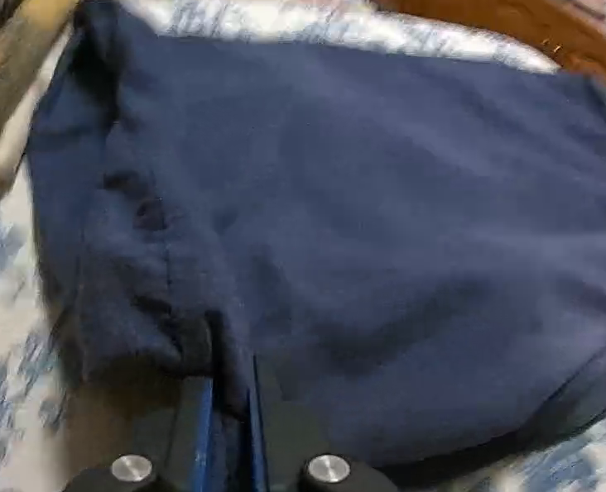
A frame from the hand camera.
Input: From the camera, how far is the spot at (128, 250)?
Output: 14.3 centimetres
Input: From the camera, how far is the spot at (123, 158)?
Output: 17.9 centimetres
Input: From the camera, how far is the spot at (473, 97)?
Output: 33.1 centimetres
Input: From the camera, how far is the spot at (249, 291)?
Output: 16.0 centimetres
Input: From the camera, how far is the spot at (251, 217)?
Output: 18.9 centimetres
